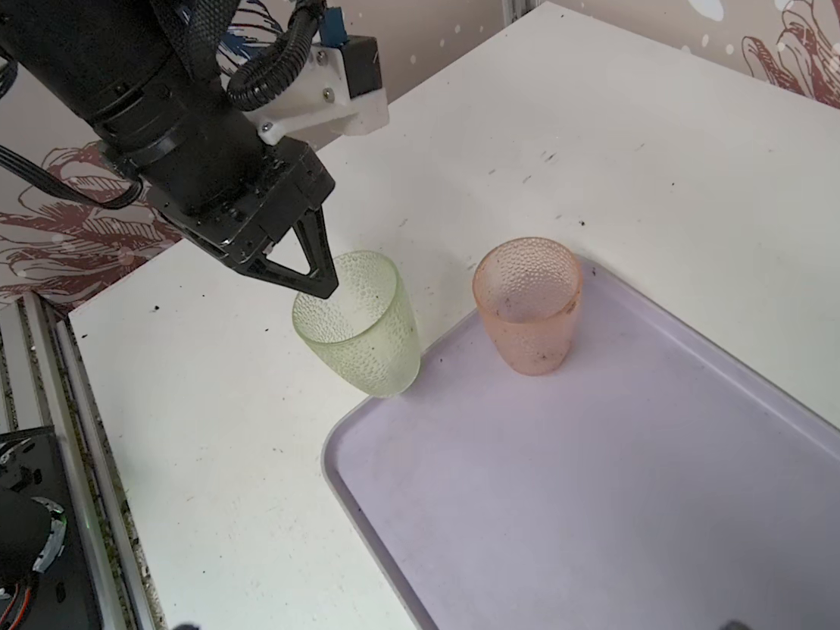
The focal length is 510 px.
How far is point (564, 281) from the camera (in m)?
0.366
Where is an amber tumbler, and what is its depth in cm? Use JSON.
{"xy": [530, 274], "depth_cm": 38.2}
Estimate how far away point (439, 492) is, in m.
0.361
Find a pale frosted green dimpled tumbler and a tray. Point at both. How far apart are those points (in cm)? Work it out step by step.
Pale frosted green dimpled tumbler: pixel (368, 346), depth ≈ 31.0 cm
Tray: pixel (606, 507), depth ≈ 33.4 cm
Difference across the image ≈ 18.0 cm
Depth difference = 33.4 - 31.0 = 2.4 cm
Straight-line distance = √(difference across the image² + depth difference²) = √(18.0² + 2.4²) = 18.2 cm
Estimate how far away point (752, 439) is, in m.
0.338
